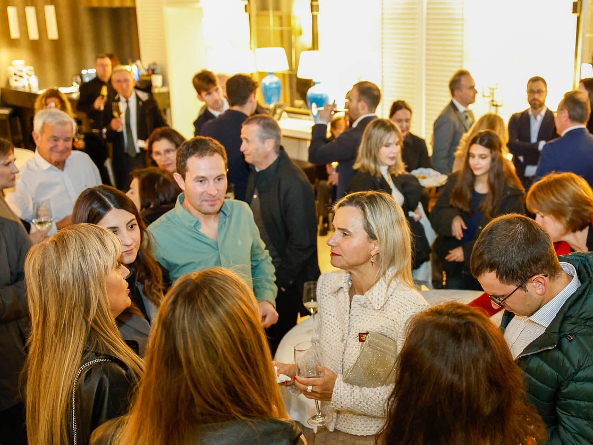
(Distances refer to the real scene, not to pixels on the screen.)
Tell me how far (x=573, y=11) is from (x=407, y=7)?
1.70 m

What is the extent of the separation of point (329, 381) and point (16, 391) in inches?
60.9

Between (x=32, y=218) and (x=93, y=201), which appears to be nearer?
(x=93, y=201)

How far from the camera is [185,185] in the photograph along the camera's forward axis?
113 inches

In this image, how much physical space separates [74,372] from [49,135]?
2781 millimetres

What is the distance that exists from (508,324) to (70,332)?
1372 mm

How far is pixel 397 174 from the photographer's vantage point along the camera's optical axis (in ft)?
13.3

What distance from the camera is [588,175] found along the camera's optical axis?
4.17 metres

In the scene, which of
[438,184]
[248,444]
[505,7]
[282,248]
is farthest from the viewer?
[505,7]

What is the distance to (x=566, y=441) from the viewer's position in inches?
63.9

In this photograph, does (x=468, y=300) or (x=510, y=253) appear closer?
(x=510, y=253)

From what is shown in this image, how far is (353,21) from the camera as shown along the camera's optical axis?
7112 millimetres

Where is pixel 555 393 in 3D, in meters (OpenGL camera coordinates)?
(0.70, -0.46, -1.66)

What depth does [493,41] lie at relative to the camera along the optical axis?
605cm

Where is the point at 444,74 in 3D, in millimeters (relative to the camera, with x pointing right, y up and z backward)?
(1519, 1517, -6327)

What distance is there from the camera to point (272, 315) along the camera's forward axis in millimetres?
2839

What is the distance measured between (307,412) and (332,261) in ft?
2.06

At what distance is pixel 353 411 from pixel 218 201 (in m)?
1.19

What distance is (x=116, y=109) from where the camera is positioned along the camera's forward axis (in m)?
6.32

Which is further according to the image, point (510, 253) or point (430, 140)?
point (430, 140)

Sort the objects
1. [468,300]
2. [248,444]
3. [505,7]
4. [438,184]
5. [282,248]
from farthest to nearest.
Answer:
[505,7] → [438,184] → [282,248] → [468,300] → [248,444]

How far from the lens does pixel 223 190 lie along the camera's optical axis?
113 inches

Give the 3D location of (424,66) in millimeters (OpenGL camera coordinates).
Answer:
(1338, 1637, -6465)
